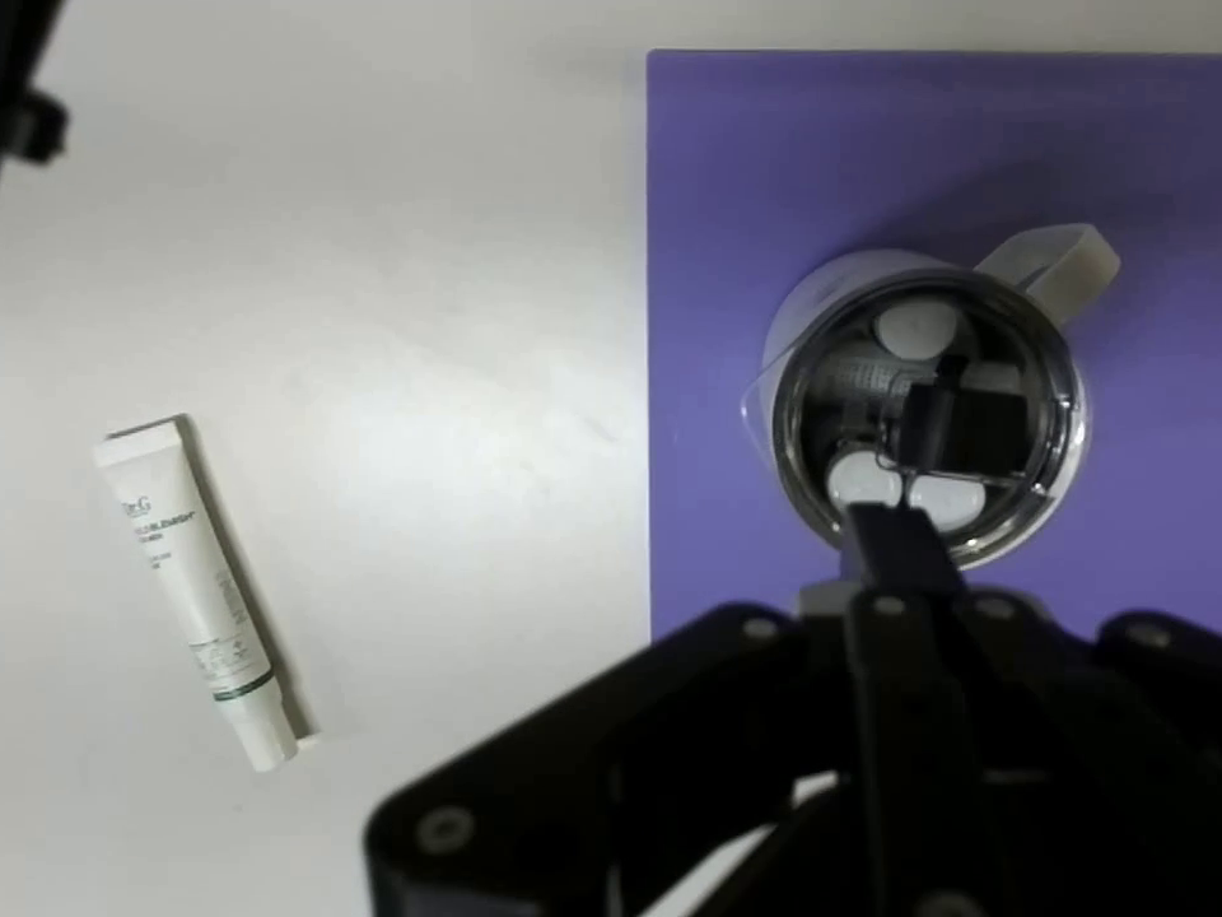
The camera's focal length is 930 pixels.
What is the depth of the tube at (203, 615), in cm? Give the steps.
True span ≈ 14.3 cm
Edge pixels: (131, 429), (264, 770)
Span in pixels = √((264 - 131)² + (770 - 429)²) = 366 px
Distance = focal length × true span / span in pixels = 930 × 14.3 / 366 = 36.3 cm
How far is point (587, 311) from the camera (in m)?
0.342
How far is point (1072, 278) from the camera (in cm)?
25.2
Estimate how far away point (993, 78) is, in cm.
31.7
